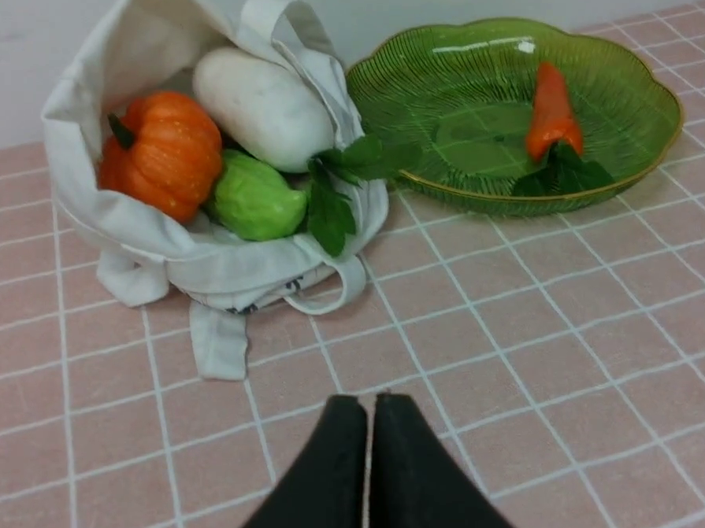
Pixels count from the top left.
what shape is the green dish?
It's roughly oval with a scalloped, wavy rim.
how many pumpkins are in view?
Just one.
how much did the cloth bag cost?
Can't tell the bag's price from the photo.
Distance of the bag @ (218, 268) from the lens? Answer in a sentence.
It's about 0.386 meters away.
